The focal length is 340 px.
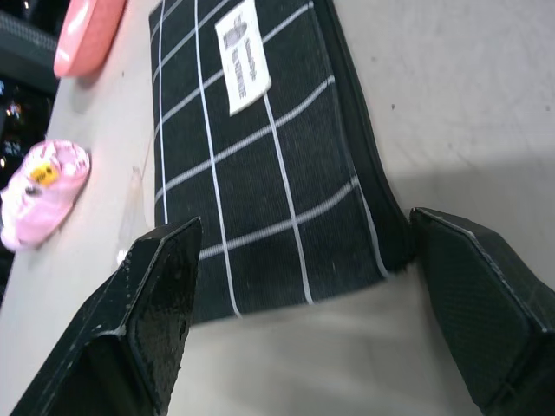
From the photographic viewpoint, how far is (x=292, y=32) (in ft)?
0.435

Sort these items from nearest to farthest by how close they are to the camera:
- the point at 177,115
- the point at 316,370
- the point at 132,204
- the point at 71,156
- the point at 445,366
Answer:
the point at 445,366 → the point at 316,370 → the point at 177,115 → the point at 132,204 → the point at 71,156

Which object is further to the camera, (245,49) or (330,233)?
(245,49)

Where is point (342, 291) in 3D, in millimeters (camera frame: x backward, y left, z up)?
(-104, -20, -24)

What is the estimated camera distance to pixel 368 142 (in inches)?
4.20

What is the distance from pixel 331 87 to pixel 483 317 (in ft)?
0.275

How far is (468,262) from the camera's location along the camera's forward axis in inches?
2.77

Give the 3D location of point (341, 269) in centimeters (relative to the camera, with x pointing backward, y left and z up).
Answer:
(-10.4, -2.0, -1.7)

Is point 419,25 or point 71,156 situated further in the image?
point 71,156

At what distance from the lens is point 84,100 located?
0.404m

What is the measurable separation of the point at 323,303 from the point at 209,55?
0.448 ft

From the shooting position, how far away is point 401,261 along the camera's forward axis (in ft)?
0.314

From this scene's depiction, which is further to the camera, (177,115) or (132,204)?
(132,204)

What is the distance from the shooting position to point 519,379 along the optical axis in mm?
60

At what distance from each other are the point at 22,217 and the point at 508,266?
15.94 inches

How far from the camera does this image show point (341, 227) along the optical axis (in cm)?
10.4

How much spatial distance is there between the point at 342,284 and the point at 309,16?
0.330 feet

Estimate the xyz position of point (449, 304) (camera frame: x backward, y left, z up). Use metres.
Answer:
(-0.080, -0.041, -0.022)

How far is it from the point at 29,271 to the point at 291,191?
0.431m

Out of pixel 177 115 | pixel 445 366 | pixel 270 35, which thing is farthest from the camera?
pixel 177 115

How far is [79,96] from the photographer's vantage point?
1.397 feet

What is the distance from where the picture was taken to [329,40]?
4.82 inches

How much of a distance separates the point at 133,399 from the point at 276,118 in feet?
0.332
